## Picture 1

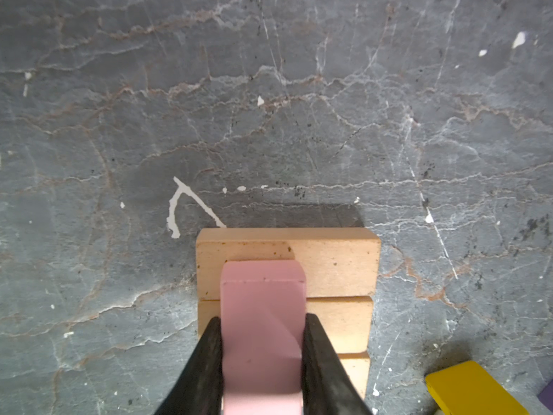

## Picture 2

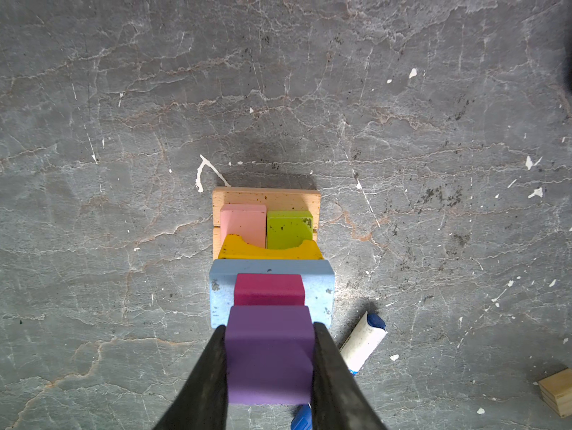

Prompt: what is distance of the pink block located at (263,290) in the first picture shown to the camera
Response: Its depth is about 8.2cm.

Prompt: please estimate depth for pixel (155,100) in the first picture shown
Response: Estimated at 9.0cm.

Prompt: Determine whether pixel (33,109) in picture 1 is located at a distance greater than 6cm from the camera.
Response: yep

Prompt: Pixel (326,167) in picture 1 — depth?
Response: 10.5cm or so.

